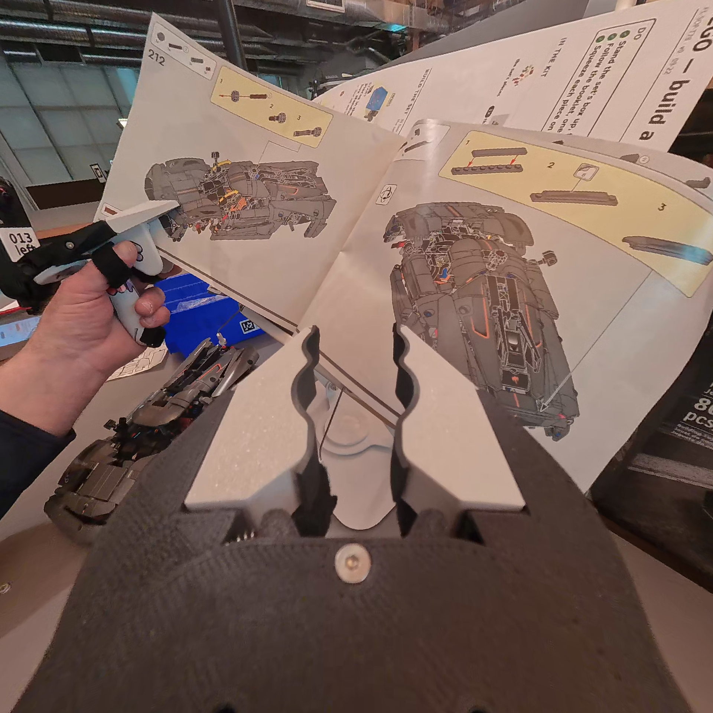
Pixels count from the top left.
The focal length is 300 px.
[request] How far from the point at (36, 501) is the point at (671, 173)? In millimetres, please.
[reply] About 643 mm, straight-line.
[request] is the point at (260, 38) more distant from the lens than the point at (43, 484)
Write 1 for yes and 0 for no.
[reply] 1
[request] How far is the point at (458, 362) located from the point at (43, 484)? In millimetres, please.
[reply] roughly 520 mm
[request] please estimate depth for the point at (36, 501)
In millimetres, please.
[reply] It's about 357 mm away.
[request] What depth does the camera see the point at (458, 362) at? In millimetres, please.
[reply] Depth: 176 mm.
